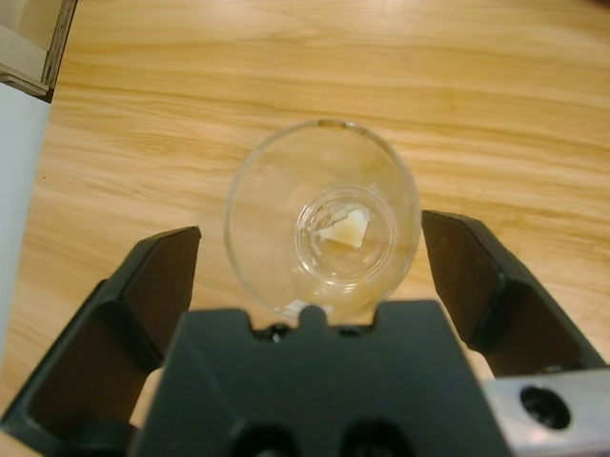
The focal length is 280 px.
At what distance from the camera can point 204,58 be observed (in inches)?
8.61

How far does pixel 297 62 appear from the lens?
196mm

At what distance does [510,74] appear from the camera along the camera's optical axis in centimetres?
15.8

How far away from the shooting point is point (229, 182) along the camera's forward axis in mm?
211

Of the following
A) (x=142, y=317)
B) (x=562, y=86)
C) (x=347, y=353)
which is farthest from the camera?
(x=562, y=86)

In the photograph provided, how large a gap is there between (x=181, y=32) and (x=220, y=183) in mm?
130

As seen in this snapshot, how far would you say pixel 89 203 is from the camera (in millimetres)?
252

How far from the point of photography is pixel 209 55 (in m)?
0.22

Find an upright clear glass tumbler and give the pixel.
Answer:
[322, 217]

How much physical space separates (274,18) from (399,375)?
0.806ft

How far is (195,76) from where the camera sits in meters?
0.22

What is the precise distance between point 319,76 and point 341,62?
0.02m

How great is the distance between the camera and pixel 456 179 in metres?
0.17

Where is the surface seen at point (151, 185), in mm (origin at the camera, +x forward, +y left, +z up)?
(232, 132, 51)

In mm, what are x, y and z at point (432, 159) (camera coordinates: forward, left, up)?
(170, -73, 53)

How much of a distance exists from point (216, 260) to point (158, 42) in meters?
0.19

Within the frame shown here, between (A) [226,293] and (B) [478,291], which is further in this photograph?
(A) [226,293]

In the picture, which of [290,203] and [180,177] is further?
[180,177]
